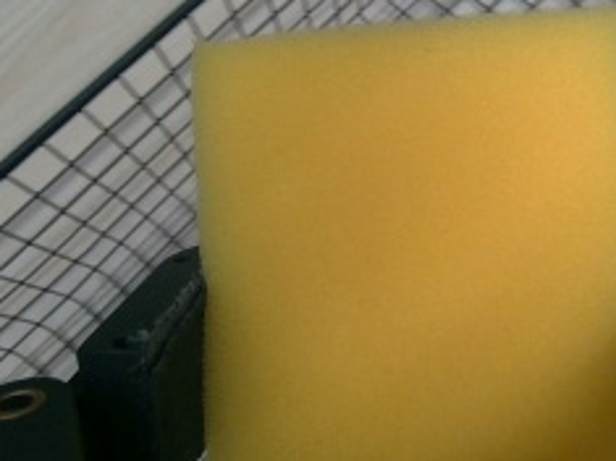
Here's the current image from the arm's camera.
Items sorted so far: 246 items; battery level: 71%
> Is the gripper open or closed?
Can't tell; the view is largely blocked.
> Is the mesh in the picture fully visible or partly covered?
It is partly covered by something in front of it.
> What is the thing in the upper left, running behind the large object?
It is a dark wire mesh with a thicker rim, like the side of a basket.
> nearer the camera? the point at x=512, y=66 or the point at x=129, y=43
the point at x=512, y=66
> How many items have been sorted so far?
246 items
